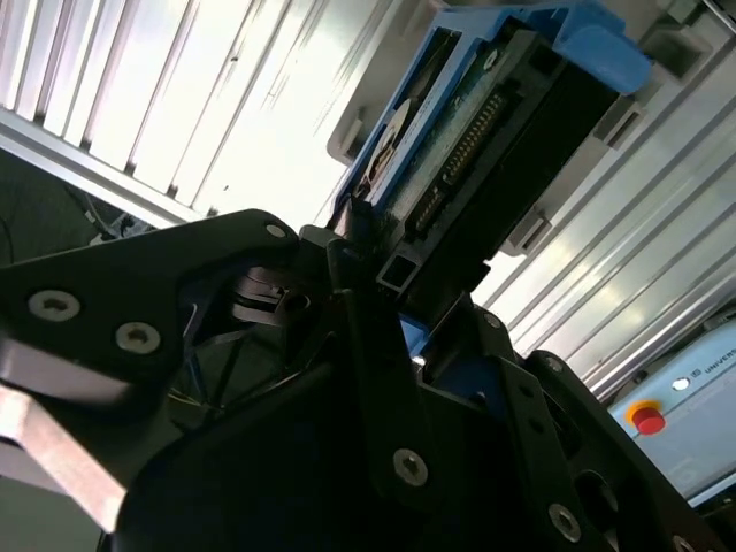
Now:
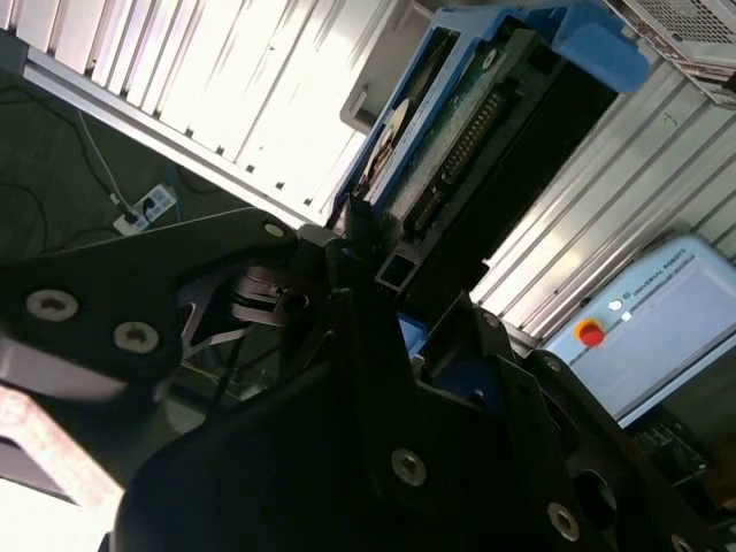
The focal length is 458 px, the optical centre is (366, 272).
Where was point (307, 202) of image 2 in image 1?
hidden
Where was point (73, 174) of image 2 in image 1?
[44, 190]
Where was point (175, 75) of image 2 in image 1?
[107, 93]
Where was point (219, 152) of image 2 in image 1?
[170, 193]
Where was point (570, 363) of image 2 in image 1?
hidden
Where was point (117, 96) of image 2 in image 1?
[32, 120]
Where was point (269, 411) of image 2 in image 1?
on the gripper
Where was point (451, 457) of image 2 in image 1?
on the gripper
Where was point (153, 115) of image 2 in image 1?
[82, 146]
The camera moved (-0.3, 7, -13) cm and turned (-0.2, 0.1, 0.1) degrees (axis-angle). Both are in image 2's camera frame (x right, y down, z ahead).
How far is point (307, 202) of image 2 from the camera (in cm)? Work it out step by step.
In image 1: hidden, so can't triangulate
Depth by eye ≈ 57.7 cm
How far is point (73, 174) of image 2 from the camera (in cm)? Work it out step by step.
In image 1: (44, 190)
Lens distortion: small
Corrected for the turn = (44, 190) rotated by (0.2, -0.1, -0.1) degrees = (42, 189)
Parallax in x = 42 - 73 = -31 px
Pixels from centre = 42 - 366 = -324 px
Depth = (focal length * move right - pixels from centre * move ahead) / parallax = (458 * (-0.3) - (-324) * (-13)) / (-31) = (-137.4 - 4212) / (-31) = -4349.4 / (-31) = 140.3 cm
